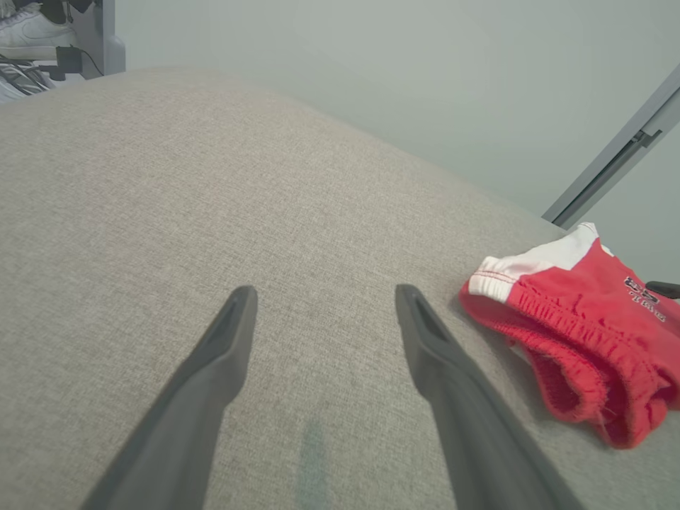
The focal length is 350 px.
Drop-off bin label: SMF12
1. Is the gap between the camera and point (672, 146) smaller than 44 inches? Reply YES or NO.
YES.
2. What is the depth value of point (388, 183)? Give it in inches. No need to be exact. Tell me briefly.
Roughly 13 inches from the viewpoint.
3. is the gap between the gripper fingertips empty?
Yes, nothing is held between the fingertips.
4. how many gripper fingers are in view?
Two fingers
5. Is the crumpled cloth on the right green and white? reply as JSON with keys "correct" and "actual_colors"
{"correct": false, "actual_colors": ["red", "white"]}
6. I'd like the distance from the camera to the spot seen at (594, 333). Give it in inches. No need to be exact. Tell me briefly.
7 inches.
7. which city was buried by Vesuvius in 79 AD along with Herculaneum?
Pompeii
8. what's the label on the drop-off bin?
SMF12
